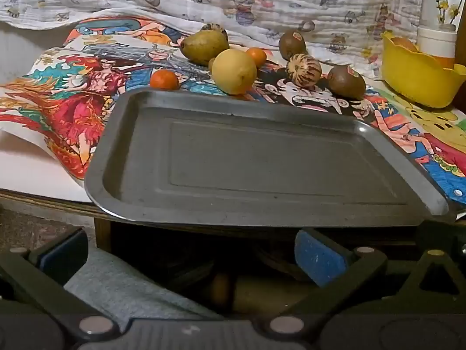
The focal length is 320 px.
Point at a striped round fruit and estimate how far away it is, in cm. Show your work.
Position in the image: (303, 69)
Edges: (288, 60), (319, 81)
Apparent span = √((319 − 288)² + (81 − 60)²) = 37 px
Physical span ≈ 5.6 cm
Distance from the camera = focal length × physical span / apparent span = 320 × 5.6 / 37 = 48.4 cm
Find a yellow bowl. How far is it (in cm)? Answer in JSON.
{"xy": [423, 77], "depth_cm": 46.8}
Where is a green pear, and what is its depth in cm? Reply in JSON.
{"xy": [204, 47], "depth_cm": 45.5}
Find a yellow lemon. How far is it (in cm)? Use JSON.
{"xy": [233, 70], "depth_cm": 37.3}
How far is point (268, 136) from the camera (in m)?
0.32
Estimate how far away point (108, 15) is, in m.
0.58
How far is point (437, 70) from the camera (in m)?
0.44
